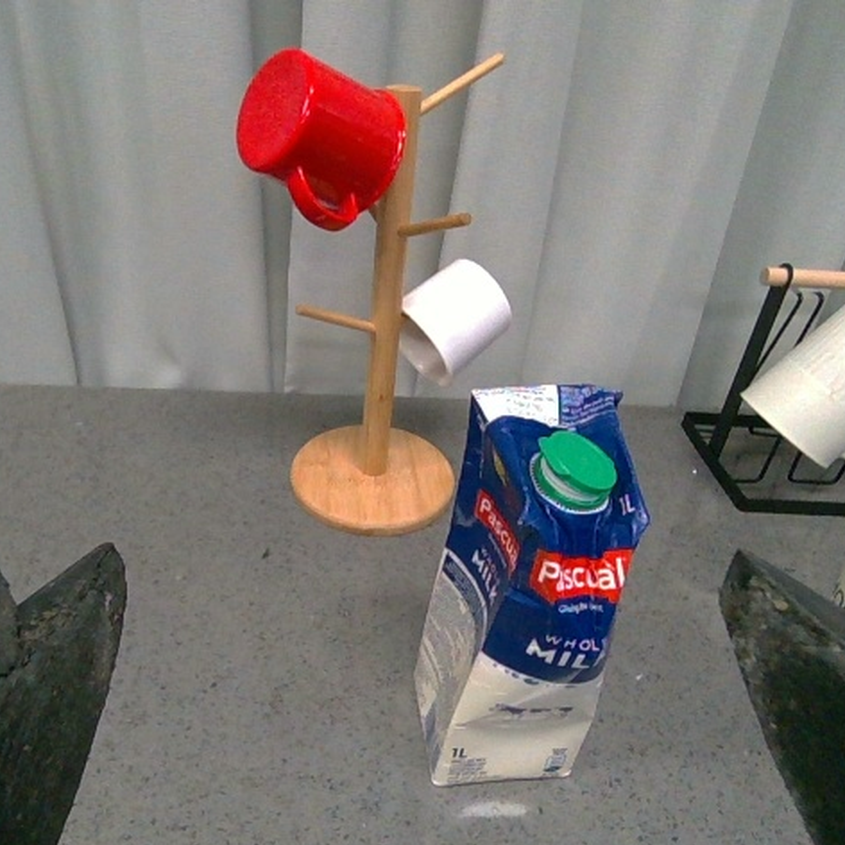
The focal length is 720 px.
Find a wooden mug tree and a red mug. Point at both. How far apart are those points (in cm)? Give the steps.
Wooden mug tree: at (371, 478), depth: about 56.1 cm
Red mug: at (323, 133), depth: about 37.2 cm
Offset across the image: about 19.3 cm
Depth offset = 56.1 - 37.2 = 18.9 cm
Straight-line distance = sqrt(offset across the image^2 + depth offset^2) = sqrt(19.3^2 + 18.9^2) = 27.0 cm
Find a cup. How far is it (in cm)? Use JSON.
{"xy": [844, 389], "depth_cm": 50.2}
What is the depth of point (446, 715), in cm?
34.6
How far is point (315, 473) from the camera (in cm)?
56.4
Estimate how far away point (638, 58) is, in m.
0.53
